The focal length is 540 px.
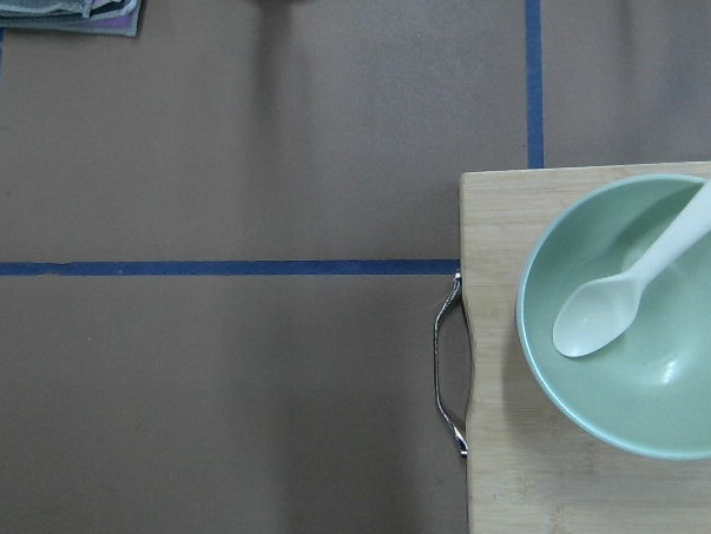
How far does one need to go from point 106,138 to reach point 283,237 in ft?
0.507

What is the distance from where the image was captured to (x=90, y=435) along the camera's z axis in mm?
384

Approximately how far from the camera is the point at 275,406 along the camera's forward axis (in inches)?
14.55

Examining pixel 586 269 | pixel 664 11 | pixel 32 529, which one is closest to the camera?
pixel 586 269

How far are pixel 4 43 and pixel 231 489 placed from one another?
1.242 ft

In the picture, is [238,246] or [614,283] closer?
[614,283]

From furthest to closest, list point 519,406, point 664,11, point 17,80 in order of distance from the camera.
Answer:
point 17,80, point 664,11, point 519,406

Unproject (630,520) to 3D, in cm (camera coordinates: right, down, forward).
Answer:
(16.2, 15.0, 32.3)

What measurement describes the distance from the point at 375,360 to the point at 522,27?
246 mm

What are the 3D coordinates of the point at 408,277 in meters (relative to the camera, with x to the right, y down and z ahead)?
(0.036, 0.007, 0.365)

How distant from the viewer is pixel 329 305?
37.1 centimetres

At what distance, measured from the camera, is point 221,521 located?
1.206ft

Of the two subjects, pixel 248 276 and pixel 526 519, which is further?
pixel 248 276

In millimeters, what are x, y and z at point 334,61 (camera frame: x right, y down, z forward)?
(-15, -145, 384)

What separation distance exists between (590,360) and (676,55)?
210 mm

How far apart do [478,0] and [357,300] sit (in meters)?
0.222

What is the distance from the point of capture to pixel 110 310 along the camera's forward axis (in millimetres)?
389

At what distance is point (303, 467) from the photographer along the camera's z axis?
14.33 inches

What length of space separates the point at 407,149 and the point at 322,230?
0.080 m

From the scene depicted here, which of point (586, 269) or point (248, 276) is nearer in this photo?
point (586, 269)

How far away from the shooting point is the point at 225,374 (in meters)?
0.376

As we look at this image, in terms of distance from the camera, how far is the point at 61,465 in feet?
1.261

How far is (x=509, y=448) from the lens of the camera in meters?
0.335
